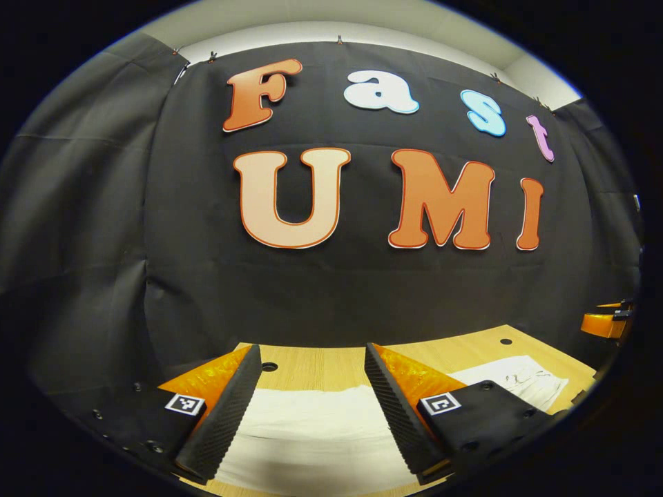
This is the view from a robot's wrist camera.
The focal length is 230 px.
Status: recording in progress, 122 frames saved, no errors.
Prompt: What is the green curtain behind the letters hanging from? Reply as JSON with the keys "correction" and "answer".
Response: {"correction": "The curtain is black, not green.", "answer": "It seems to be held up by clips along its top edge."}

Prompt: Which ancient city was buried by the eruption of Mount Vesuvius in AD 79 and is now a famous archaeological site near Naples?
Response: Pompeii was buried by the eruption of Mount Vesuvius in AD 79.

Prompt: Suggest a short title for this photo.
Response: Gripper facing a "Fast UMI" backdrop

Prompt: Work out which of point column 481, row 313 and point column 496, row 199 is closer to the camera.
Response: point column 496, row 199

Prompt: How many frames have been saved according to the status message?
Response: 122 frames

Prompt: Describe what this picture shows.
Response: A fisheye view past two black and orange gripper fingers shows a light wooden table with white material on it, in front of a black curtain with colourful letters reading "Fast UMI".

